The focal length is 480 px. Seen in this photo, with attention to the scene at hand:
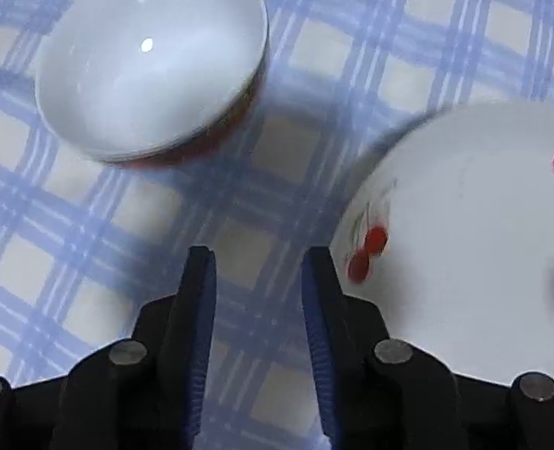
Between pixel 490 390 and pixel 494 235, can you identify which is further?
pixel 494 235

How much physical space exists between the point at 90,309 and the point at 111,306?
1.1 centimetres

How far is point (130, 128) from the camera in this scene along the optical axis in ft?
0.772

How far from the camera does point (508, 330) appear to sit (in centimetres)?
21.7

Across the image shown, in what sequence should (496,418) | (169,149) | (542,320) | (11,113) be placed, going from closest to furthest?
(496,418) < (169,149) < (542,320) < (11,113)

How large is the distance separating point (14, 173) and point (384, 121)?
8.00 inches

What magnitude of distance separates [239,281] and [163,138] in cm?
8.1

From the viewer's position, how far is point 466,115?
0.203m

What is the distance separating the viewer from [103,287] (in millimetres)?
221

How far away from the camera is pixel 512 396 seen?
0.226 ft

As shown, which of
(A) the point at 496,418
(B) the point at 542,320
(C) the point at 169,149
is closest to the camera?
(A) the point at 496,418

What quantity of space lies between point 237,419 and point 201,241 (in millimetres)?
88

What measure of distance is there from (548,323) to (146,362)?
8.51 inches

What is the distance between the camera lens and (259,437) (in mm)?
210

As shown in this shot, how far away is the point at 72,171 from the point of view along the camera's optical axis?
0.771 feet

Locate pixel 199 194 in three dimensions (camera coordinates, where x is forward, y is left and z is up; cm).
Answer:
(23.2, 3.8, 1.5)

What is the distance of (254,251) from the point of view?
230 mm

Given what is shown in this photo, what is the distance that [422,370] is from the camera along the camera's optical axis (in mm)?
76

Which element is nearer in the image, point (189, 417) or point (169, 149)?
point (189, 417)

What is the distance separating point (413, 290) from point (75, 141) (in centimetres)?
16.7

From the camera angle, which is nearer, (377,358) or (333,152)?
(377,358)

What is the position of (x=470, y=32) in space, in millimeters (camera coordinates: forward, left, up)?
(242, -112, 106)

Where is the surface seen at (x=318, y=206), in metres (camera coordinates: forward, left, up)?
(0.233, -0.020, 0.009)
